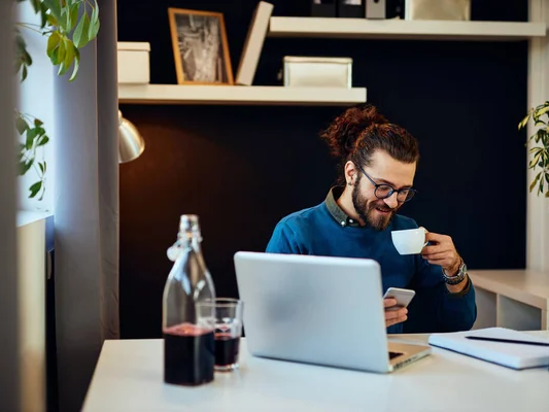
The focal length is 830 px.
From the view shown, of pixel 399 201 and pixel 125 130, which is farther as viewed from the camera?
pixel 125 130

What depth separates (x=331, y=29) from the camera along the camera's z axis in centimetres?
366

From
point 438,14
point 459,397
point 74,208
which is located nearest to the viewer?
point 459,397

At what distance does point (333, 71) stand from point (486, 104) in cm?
88

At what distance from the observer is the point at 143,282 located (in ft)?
12.7

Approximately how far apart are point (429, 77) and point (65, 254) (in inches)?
91.9

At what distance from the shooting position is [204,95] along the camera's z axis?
140 inches

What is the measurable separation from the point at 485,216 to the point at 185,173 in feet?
4.88

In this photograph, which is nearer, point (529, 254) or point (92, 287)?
point (92, 287)

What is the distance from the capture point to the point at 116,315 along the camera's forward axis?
263 cm

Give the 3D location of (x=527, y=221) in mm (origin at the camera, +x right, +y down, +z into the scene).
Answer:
(1249, 79, 4063)

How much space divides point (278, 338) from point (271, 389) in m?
0.22

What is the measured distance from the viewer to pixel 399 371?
1666 millimetres

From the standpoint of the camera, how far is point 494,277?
3.69m

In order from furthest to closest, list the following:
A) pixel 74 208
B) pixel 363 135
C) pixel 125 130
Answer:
pixel 125 130 > pixel 363 135 > pixel 74 208

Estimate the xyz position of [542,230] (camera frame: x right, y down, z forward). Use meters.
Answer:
(1.29, 0.12, 3.98)

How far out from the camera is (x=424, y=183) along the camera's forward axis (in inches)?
158

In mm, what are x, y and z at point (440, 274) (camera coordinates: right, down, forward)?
(525, 217, 2612)

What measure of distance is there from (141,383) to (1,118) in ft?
1.86

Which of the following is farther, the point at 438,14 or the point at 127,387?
the point at 438,14

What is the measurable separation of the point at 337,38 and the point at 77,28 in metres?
2.14

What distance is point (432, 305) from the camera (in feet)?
8.58

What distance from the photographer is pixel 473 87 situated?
404 cm
